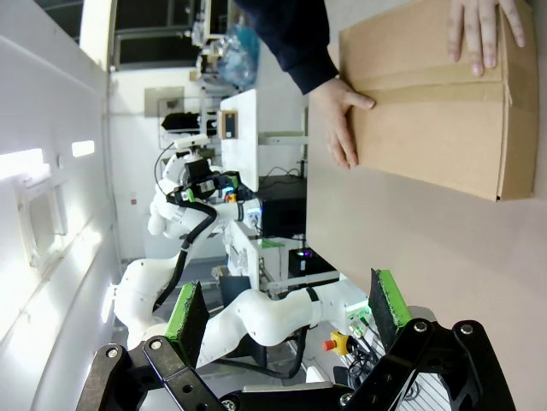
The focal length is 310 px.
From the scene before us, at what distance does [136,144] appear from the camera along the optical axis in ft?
16.730

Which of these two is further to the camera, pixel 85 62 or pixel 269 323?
pixel 85 62

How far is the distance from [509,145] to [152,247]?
5.785 meters

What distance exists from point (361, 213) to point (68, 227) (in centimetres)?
352.7

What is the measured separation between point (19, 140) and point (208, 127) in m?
3.121

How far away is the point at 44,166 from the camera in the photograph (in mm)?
2415

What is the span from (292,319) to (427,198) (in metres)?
0.494

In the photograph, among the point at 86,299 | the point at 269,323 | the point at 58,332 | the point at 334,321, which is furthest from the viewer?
the point at 86,299

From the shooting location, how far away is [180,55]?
16.088 feet

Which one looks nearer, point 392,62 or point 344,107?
point 392,62

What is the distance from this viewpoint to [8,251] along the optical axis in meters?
1.688

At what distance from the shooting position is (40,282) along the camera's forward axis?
2160 millimetres

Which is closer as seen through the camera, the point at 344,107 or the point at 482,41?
the point at 482,41

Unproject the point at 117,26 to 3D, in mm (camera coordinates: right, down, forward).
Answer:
(-2764, -3292, 4303)

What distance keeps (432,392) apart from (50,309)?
2.989m

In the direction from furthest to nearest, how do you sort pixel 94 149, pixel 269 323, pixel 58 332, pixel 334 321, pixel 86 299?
pixel 94 149
pixel 86 299
pixel 58 332
pixel 334 321
pixel 269 323

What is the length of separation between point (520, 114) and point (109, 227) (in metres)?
5.574

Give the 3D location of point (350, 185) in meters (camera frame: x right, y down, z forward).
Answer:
(0.184, -0.065, 0.727)

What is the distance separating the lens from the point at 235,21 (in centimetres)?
441.5

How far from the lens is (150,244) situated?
540.5 cm

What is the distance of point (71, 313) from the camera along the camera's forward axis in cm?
282.7

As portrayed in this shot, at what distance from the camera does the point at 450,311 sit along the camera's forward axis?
0.447 metres

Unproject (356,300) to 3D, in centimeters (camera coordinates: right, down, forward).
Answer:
(24.7, 26.2, 87.8)
